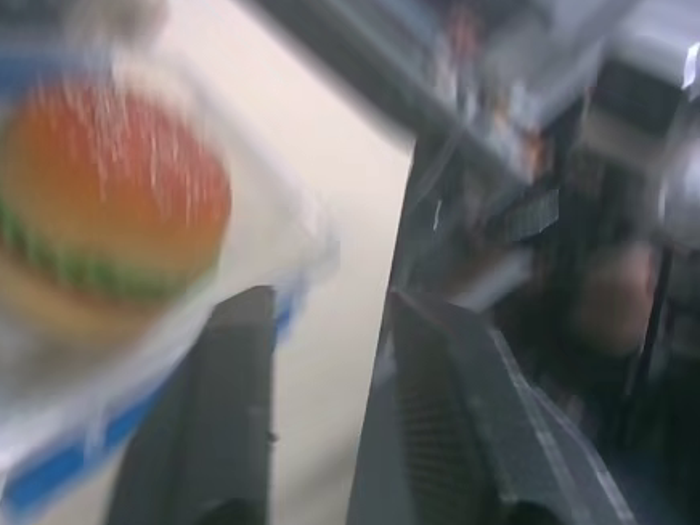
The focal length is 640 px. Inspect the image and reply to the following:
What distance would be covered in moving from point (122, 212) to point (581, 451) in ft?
0.591

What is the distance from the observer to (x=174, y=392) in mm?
70

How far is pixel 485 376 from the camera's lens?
0.072 metres

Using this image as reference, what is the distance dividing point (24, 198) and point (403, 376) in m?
0.168

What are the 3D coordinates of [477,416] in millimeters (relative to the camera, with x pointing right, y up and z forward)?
(13, -16, 67)

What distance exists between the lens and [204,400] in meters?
0.067

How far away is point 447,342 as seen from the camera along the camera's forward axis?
0.253 feet

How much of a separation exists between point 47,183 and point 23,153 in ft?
0.047

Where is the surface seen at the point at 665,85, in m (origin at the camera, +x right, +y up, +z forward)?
(0.126, 0.071, 0.265)

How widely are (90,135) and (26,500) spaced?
12.2 cm

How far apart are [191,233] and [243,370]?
6.37 inches

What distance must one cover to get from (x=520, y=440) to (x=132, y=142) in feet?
0.633

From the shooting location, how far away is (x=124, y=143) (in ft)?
0.721

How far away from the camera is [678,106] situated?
0.267 m

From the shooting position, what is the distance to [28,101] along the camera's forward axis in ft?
0.721

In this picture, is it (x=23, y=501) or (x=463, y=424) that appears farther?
(x=23, y=501)

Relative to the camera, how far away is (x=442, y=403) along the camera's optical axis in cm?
7.5

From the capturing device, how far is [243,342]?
0.255ft

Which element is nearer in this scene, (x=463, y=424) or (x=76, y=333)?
(x=463, y=424)

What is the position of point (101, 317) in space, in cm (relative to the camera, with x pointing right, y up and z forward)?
(-9.0, -2.0, 22.1)
